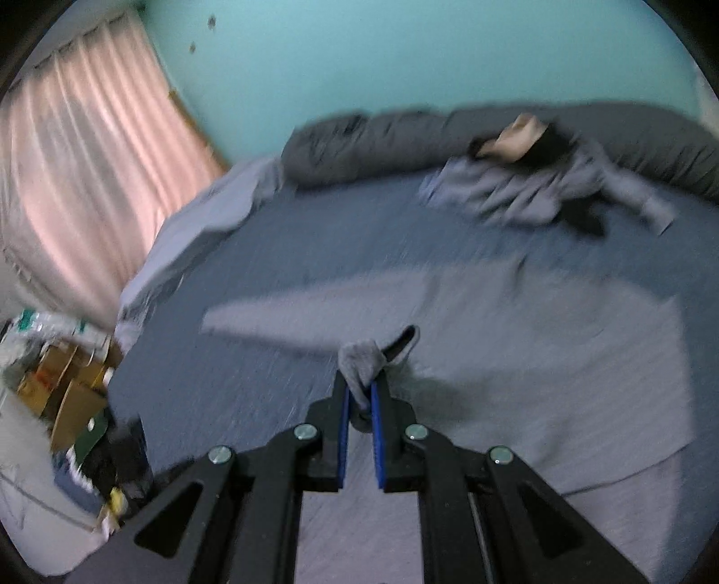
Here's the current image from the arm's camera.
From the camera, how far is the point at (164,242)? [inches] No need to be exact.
About 41 inches.

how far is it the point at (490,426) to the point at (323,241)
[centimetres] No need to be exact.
About 59 centimetres.

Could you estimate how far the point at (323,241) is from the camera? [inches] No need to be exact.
About 28 inches.

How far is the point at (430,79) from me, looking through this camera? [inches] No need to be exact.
About 30 inches.

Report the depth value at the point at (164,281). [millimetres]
About 867 millimetres.

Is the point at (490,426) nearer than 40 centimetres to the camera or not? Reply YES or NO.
YES.

